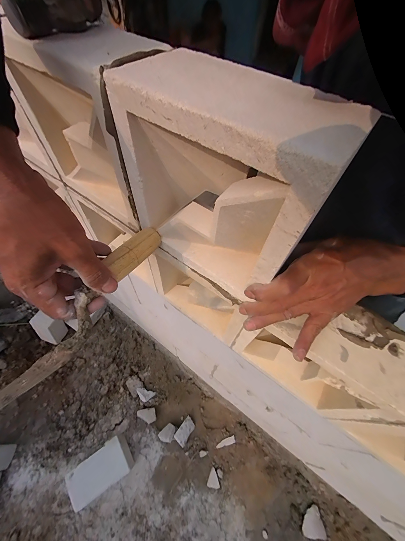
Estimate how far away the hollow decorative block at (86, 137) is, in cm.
30.4
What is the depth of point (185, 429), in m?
0.84
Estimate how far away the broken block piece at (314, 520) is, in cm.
72.3
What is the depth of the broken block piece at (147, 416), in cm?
89.0
